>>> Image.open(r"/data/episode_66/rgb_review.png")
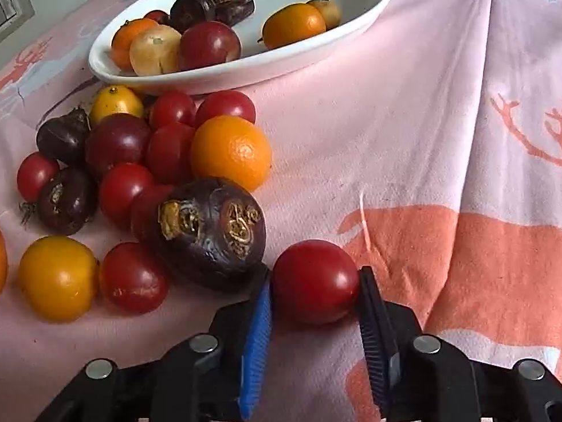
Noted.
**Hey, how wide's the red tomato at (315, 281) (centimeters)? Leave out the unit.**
2.8

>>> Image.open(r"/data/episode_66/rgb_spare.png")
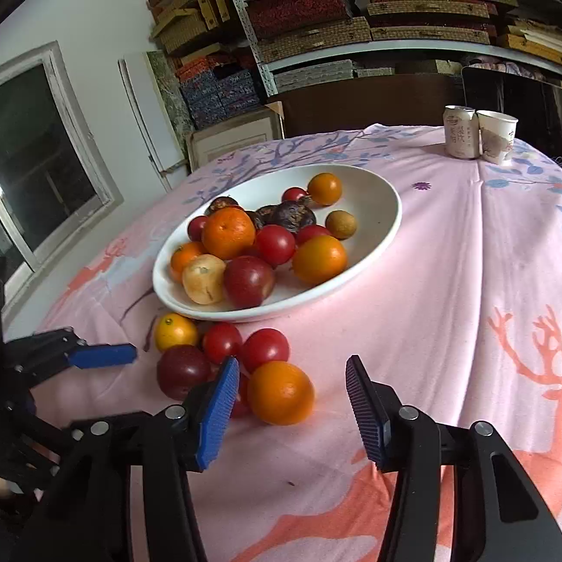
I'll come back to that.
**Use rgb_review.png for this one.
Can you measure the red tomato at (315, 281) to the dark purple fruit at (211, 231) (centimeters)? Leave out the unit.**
4.0

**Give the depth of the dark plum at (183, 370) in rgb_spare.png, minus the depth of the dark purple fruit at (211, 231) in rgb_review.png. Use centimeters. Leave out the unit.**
3.7

